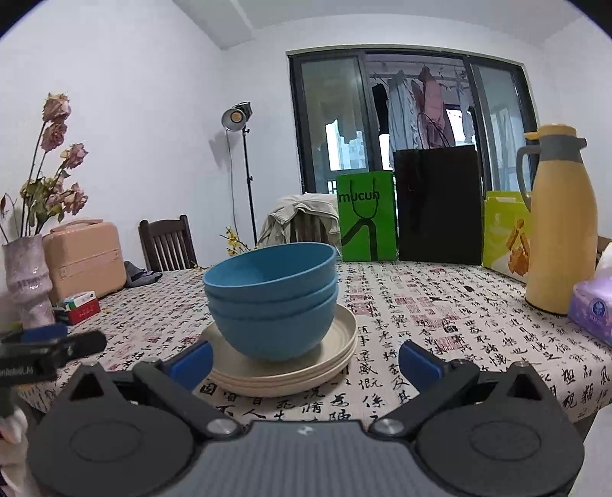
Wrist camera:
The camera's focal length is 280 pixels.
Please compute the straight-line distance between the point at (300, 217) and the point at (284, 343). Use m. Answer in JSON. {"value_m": 1.44}
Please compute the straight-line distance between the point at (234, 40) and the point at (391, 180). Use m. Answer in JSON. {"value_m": 2.41}
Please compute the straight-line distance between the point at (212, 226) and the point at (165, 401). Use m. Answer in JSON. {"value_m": 2.08}
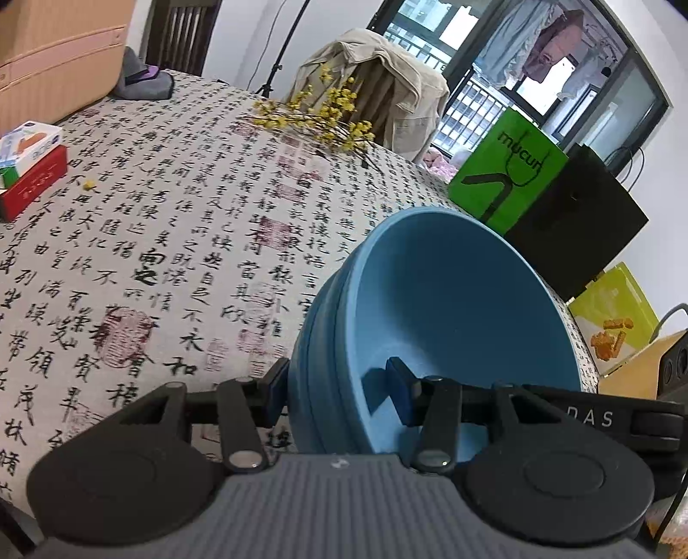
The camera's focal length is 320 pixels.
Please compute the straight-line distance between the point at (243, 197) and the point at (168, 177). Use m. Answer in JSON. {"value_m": 0.10}
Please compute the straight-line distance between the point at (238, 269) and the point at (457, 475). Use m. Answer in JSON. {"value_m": 0.29}
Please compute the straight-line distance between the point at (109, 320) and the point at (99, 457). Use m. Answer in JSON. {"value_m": 0.21}
